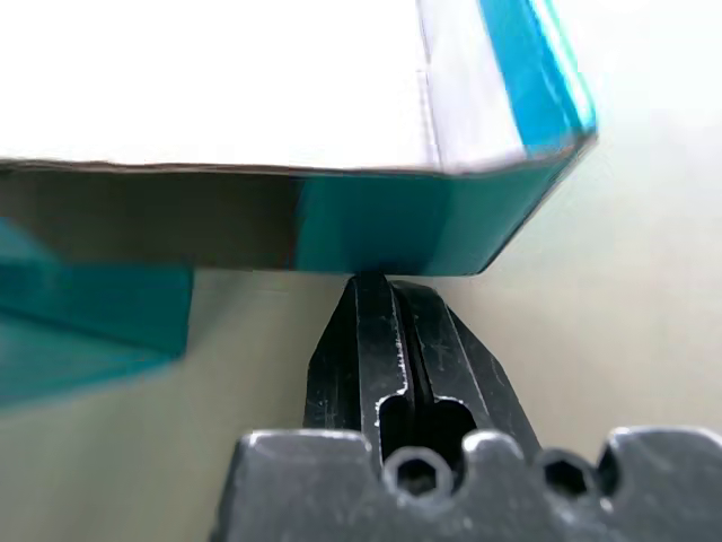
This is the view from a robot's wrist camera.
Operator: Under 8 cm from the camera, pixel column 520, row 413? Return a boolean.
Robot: True
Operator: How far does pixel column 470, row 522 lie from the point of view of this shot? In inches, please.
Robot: 1.8 in.
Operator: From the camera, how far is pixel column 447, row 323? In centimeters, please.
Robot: 7.1 cm.
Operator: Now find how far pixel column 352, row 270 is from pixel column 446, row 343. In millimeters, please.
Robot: 26 mm.
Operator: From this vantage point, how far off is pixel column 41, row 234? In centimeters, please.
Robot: 8.6 cm.
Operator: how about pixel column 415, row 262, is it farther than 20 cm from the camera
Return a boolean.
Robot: False
